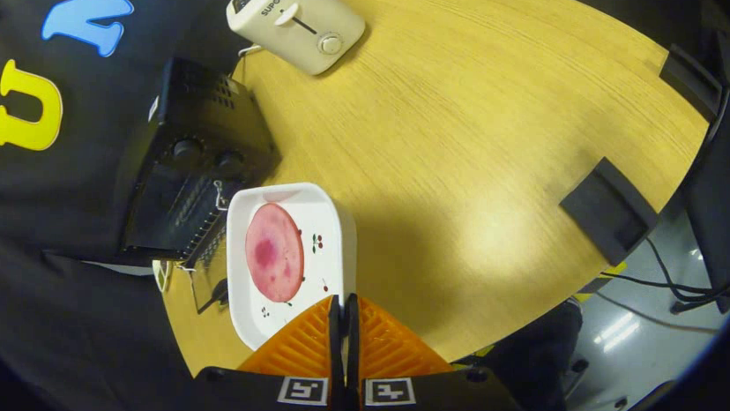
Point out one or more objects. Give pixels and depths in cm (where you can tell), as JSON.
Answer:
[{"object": "black toaster oven", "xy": [195, 160], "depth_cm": 31.3}, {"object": "wooden table", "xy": [487, 124], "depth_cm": 24.2}, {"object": "wire rack", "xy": [202, 238]}, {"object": "white rectangular plate", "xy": [324, 231]}, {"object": "white pop-up toaster", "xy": [297, 19], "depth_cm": 27.4}, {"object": "black block", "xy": [605, 207]}]

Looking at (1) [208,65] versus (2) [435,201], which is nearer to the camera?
(2) [435,201]

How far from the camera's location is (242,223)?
22.6 centimetres

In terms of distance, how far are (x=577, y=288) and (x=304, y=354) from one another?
210 millimetres

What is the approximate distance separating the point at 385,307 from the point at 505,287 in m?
0.119

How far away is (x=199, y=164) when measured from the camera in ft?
1.076

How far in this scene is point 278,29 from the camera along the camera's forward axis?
0.278 meters

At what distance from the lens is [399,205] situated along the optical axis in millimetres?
283

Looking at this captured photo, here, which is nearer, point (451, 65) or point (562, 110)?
point (562, 110)

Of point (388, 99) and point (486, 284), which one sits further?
point (388, 99)

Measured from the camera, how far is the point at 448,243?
24.6 cm

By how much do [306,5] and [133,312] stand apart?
3.476 feet

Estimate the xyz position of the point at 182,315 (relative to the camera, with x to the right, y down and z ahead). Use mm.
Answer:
(-473, 347, 579)

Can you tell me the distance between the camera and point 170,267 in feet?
2.126

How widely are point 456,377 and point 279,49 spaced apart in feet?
1.354

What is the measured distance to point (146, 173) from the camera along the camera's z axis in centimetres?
29.0

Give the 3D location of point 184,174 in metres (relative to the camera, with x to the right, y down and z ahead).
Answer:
(-0.245, -0.044, 0.328)

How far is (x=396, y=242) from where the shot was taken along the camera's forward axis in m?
0.277
